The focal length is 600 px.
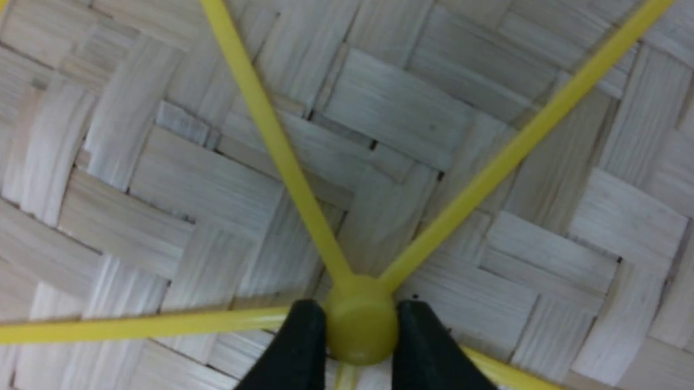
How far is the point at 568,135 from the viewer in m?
0.125

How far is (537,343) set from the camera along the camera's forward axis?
0.410 feet

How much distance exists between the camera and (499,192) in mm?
123

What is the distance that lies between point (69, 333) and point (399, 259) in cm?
6.8

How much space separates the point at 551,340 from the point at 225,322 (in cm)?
6.7

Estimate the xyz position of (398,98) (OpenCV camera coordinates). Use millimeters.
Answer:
(10, -20, 123)

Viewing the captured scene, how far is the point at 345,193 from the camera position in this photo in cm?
12.4

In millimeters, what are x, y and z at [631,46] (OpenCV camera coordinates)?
(59, -31, 127)

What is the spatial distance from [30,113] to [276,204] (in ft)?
0.169

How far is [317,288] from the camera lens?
4.73 inches

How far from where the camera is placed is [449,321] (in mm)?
123

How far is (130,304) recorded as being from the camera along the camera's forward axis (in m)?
0.122

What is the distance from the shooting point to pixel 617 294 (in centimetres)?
12.8

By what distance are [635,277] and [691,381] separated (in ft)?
0.089

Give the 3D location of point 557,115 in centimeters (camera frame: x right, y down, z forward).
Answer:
(4.3, -1.7, 12.4)

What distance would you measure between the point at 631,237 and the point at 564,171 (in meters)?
0.020

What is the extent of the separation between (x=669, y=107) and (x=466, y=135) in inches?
1.75

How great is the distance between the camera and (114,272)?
0.398ft
